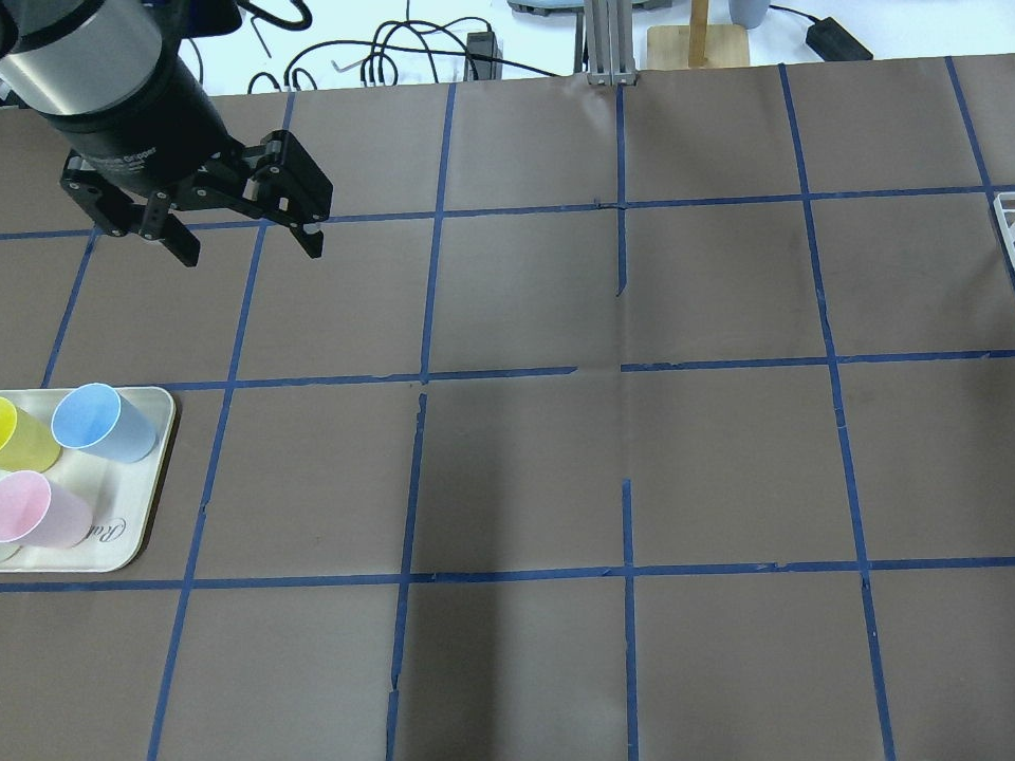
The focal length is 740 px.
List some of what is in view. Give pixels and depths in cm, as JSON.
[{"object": "aluminium frame post", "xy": [609, 23], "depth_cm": 97.2}, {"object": "black power adapter", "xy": [828, 38], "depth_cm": 116.4}, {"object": "pink plastic cup", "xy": [24, 508], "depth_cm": 80.9}, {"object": "white serving tray", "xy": [121, 499], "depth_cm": 84.4}, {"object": "wooden mug tree stand", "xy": [698, 43], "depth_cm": 114.1}]
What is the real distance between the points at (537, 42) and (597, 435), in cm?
73.2
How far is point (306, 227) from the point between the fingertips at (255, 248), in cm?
6.0
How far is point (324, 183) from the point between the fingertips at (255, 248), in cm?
9.3
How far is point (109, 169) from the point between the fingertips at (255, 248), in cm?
13.8
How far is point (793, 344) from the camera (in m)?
0.884
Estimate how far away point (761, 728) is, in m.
0.716
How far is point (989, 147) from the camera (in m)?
0.988
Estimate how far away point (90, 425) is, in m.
0.844
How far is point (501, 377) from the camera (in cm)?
88.8
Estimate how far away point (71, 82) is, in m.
0.350
